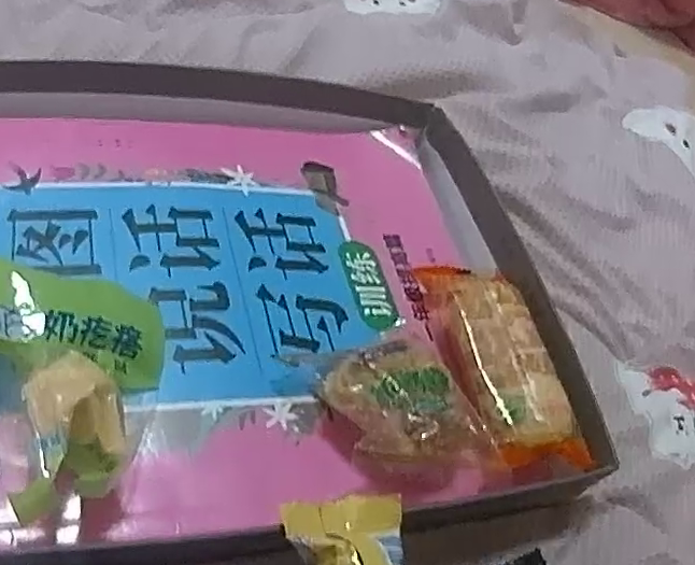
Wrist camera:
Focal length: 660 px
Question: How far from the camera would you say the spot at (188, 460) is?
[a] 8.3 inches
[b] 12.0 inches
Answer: [a]

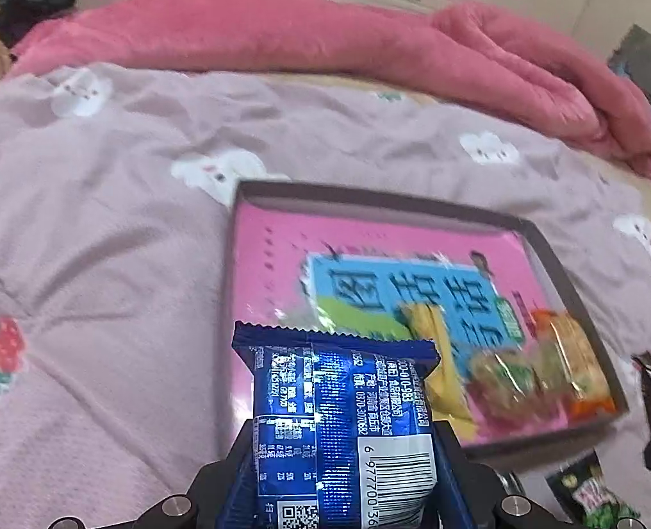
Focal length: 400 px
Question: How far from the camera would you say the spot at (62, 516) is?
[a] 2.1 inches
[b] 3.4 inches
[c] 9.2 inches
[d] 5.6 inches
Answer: [d]

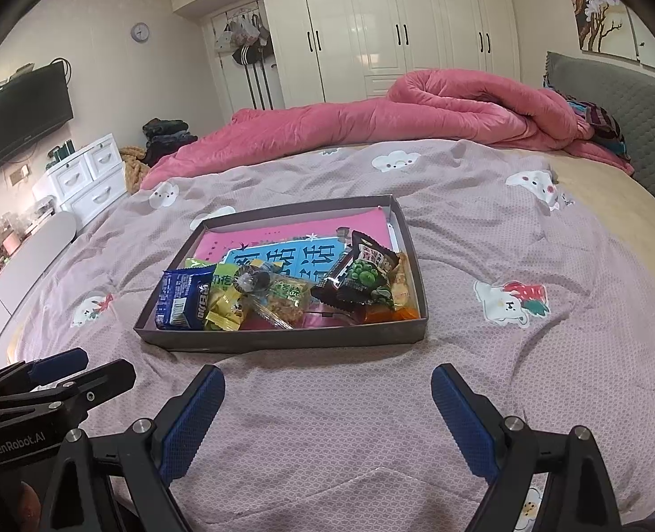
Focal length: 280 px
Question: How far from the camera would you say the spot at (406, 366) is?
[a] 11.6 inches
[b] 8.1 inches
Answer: [b]

